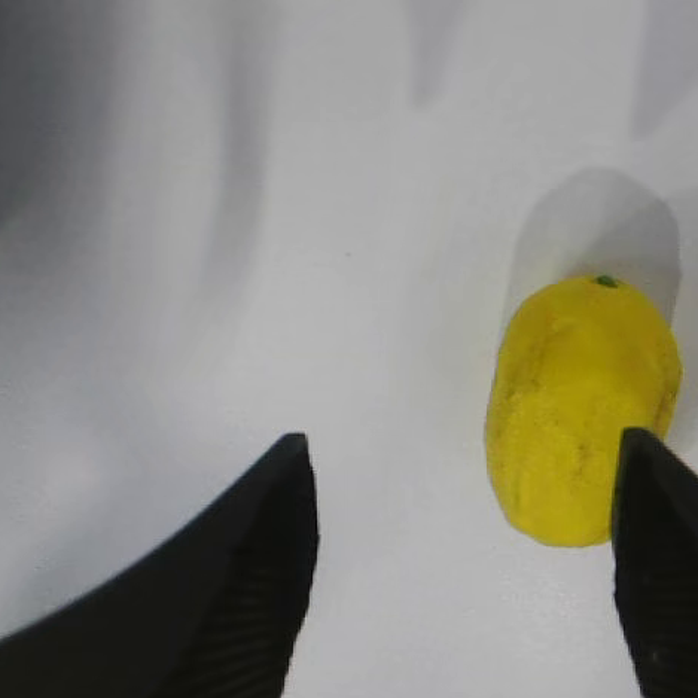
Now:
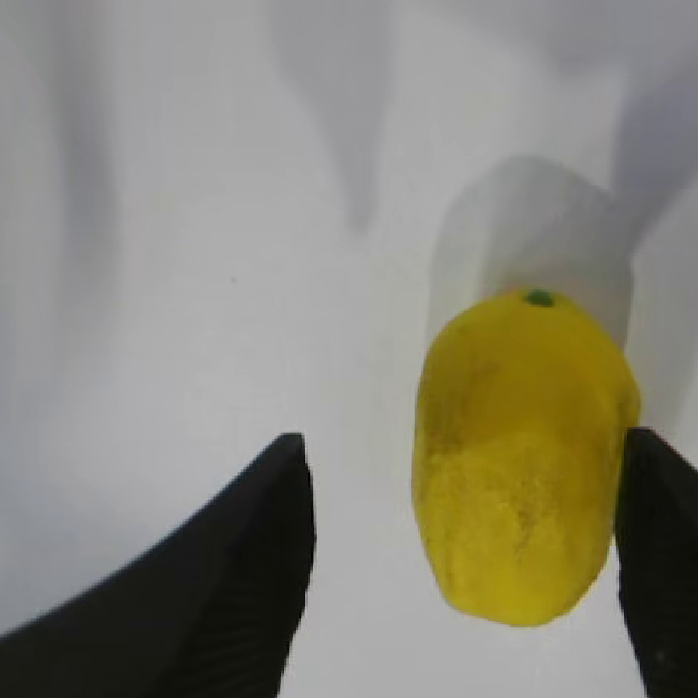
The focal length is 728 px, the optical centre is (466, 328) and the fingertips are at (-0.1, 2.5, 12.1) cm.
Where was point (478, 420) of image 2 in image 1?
[551, 369]
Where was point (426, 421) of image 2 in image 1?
[506, 371]
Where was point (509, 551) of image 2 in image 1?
[567, 478]
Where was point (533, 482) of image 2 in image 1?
[592, 422]
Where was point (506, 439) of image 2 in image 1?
[573, 386]
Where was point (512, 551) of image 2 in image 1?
[569, 478]
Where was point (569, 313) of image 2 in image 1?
[628, 293]
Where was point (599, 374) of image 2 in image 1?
[650, 342]
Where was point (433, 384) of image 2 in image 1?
[515, 341]
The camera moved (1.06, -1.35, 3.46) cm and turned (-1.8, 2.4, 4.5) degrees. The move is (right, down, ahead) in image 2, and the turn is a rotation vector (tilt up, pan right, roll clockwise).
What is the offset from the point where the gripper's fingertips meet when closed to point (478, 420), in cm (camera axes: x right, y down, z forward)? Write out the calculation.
In image 1: (551, 369)
Lens distortion: small
With the camera's turn undone = (551, 369) rotated by (1.8, -2.4, -4.5) degrees = (522, 340)
Parallax in y = 340 - 420 = -80 px
Pixels from centre = 340 - 328 = 12 px
Depth = (focal length × move down - pixels from centre × move ahead) / parallax = (728 × (-1.35) - 12 × 3.46) / (-80) = (-982.8 - 41.52) / (-80) = -1024.32 / (-80) = 12.8 cm
Right of the camera = (x - centre x) × depth / focal length = (478 - 466) × 12.8 / 728 = 0.2 cm
Down from the camera = (y - centre y) × depth / focal length = (420 - 328) × 12.8 / 728 = 1.6 cm
Offset = (right, down, depth) - fingertips = (0.2, 1.6, 12.8) - (-0.1, 2.5, 12.1) = (0.3, -0.9, 0.7) cm
Between the fingers? maybe
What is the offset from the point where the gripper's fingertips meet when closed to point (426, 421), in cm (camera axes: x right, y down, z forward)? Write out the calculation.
In image 1: (506, 371)
Lens distortion: small
With the camera's turn undone = (506, 371) rotated by (1.8, -2.4, -4.5) degrees = (478, 346)
Parallax in y = 346 - 421 = -75 px
Pixels from centre = 346 - 328 = 18 px
Depth = (focal length × move down - pixels from centre × move ahead) / parallax = (728 × (-1.35) - 18 × 3.46) / (-75) = (-982.8 - 62.28) / (-75) = -1045.08 / (-75) = 13.9 cm
Right of the camera = (x - centre x) × depth / focal length = (426 - 466) × 13.9 / 728 = -0.8 cm
Down from the camera = (y - centre y) × depth / focal length = (421 - 328) × 13.9 / 728 = 1.8 cm
Offset = (right, down, depth) - fingertips = (-0.8, 1.8, 13.9) - (-0.1, 2.5, 12.1) = (-0.7, -0.7, 1.8) cm
Between the fingers? no
